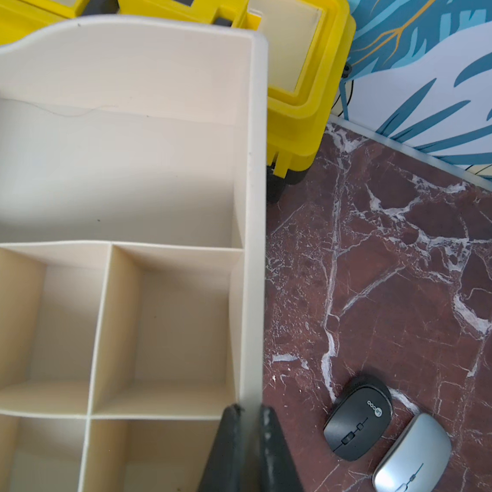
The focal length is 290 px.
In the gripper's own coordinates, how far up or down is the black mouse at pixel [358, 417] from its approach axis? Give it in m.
Down: 0.232 metres.

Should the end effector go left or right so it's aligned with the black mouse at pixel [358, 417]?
Right.

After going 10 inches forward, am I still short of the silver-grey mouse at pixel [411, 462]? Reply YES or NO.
NO.

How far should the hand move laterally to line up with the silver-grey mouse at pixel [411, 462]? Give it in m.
Right: 0.197 metres.

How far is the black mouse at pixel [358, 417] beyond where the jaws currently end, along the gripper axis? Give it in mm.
171 millimetres.

